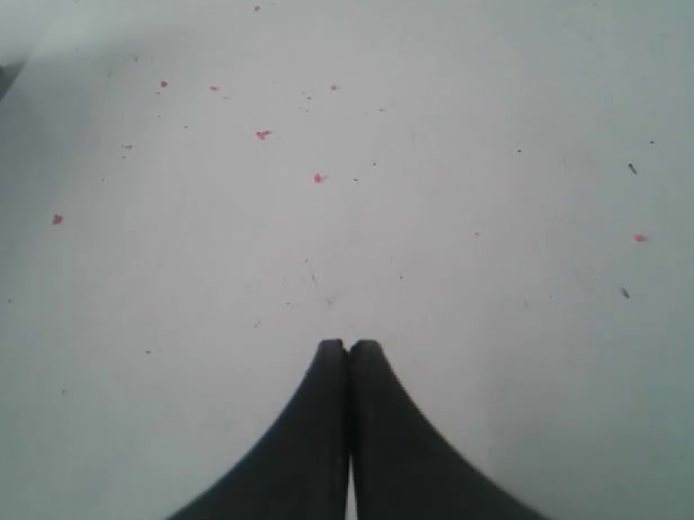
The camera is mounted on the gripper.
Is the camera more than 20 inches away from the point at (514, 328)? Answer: no
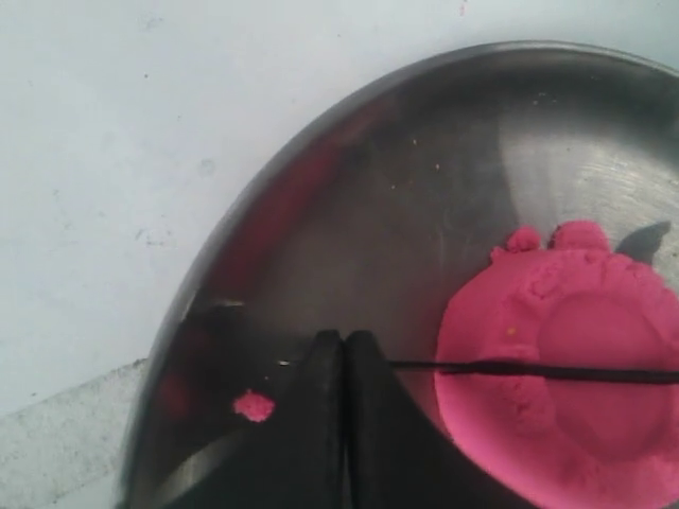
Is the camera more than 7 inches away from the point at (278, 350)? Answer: no
